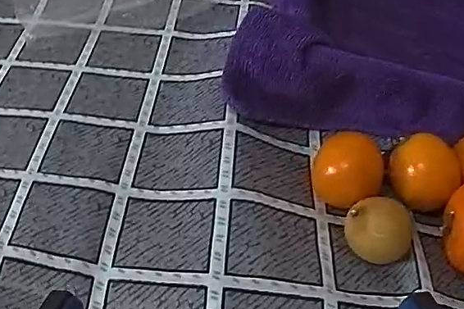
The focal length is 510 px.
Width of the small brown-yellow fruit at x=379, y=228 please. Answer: 27 millimetres
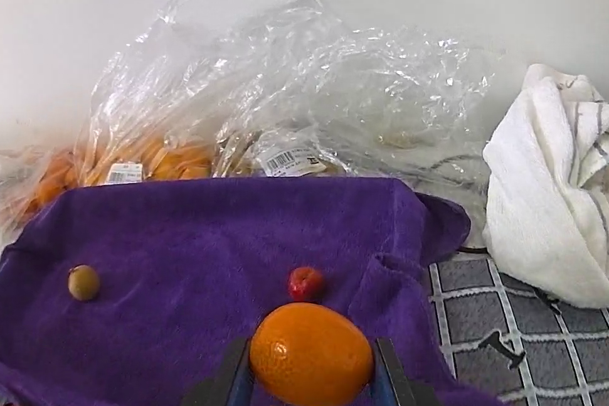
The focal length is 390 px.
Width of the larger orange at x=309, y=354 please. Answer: 35 millimetres
